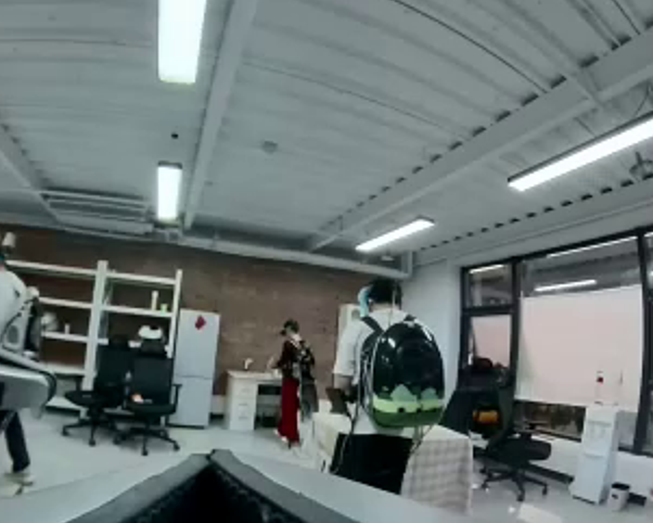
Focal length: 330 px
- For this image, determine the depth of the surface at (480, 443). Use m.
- 3.8 m, roughly.
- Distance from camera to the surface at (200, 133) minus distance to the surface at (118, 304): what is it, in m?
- Just about -1.5 m.
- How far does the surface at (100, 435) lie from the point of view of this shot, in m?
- About 2.6 m.
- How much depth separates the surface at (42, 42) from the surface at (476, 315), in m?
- By about 3.7 m.
